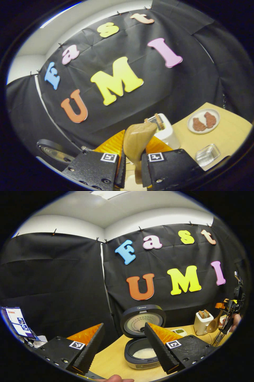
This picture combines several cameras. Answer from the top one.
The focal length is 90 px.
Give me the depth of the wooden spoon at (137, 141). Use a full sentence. From the lens, the wooden spoon at (137, 141) is about 71 millimeters away.
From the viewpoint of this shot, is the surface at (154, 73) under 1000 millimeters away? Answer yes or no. Yes.
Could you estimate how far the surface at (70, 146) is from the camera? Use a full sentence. The surface at (70, 146) is at a depth of 579 millimeters.
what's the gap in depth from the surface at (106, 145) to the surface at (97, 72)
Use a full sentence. With the surface at (106, 145) set to zero depth, the surface at (97, 72) sits at 582 millimeters.
